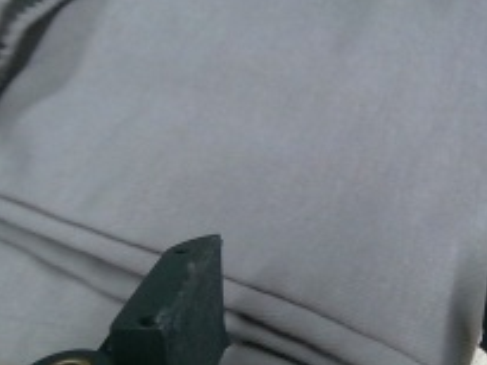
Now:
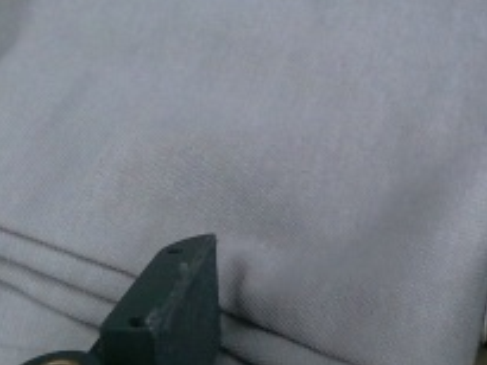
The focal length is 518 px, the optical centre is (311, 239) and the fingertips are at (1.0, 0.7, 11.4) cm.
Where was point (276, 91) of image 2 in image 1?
[305, 123]
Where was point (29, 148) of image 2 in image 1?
[90, 160]
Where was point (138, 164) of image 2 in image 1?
[185, 177]
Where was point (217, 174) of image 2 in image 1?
[252, 191]
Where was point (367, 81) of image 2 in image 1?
[381, 119]
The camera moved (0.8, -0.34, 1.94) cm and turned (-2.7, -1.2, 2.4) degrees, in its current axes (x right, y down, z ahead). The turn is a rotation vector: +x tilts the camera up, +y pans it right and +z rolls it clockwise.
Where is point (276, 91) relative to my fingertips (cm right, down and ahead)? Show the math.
Same point in image 1: (305, 123)
Lens distortion: small
With the camera's turn undone = (305, 123) rotated by (2.7, 1.2, -2.4) degrees = (310, 97)
Disparity in x = 310 − 276 = 34 px
Pixels from centre = 310 − 311 = -1 px
Depth = (focal length × move right − pixels from centre × move ahead) / disparity = (518 × 0.8 − (-1) × 1.94) / 34 = (414.4 − (-1.94)) / 34 = 416.34 / 34 = 12.2 cm
Right of the camera = (x − centre x) × depth / focal length = (276 − 311) × 12.2 / 518 = -0.8 cm
Down from the camera = (y − centre y) × depth / focal length = (91 − 239) × 12.2 / 518 = -3.5 cm
From the fingertips = (right, down, depth) − fingertips = (-0.8, -3.5, 12.2) − (1.0, 0.7, 11.4) = (-1.8, -4.2, 0.8) cm
Between the fingers? no
